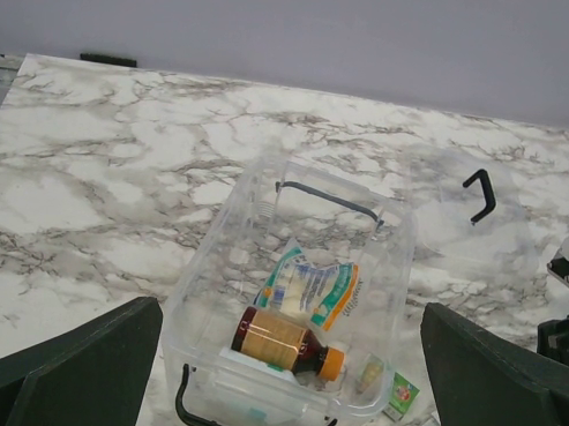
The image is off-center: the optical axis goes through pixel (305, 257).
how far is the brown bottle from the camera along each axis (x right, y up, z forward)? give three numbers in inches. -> -1.3, -2.8, 15.7
